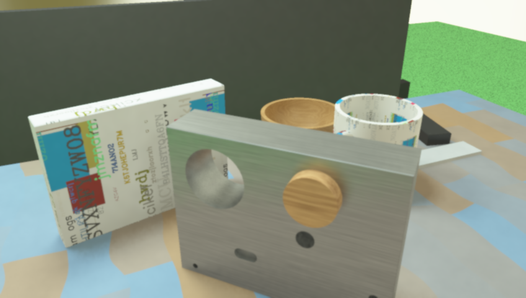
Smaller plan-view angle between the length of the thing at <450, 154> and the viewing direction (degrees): 68
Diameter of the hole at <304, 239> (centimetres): 1.5
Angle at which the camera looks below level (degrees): 27
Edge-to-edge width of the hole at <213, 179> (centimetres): 5.1
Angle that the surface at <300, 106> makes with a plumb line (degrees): 11
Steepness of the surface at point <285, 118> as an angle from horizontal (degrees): 63
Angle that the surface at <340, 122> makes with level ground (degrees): 90
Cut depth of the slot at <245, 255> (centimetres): 0.4
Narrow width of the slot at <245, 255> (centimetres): 1.0
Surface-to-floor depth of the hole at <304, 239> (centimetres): 1.1
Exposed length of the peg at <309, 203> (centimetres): 1.2
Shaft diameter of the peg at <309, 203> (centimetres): 3.8
